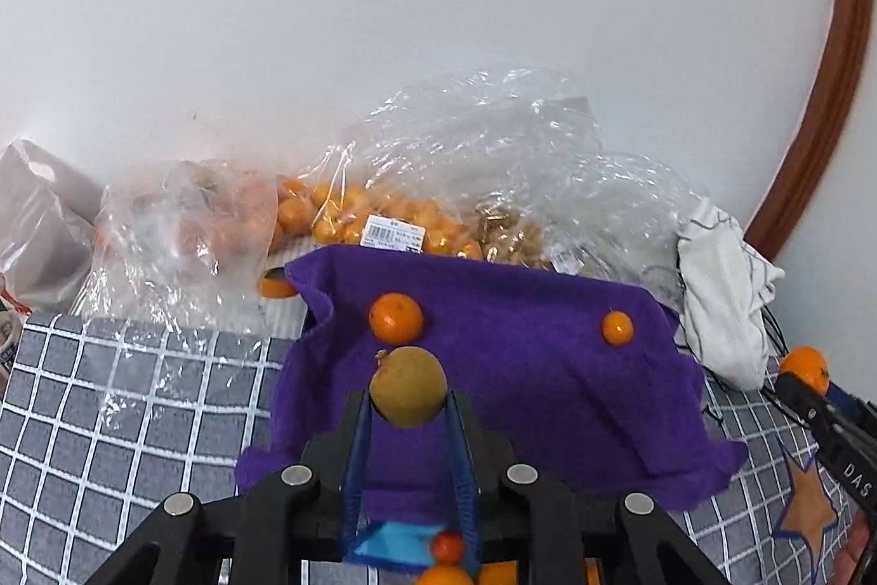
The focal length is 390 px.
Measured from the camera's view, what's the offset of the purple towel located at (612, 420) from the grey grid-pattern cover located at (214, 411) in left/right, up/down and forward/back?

Right: 12.0 in, then down: 0.8 in, then forward: 1.5 in.

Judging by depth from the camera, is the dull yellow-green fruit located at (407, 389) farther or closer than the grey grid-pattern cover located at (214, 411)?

Closer.

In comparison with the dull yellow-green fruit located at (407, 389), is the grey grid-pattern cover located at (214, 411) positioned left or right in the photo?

Left.

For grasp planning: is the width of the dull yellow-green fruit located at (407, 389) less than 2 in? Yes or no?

Yes.

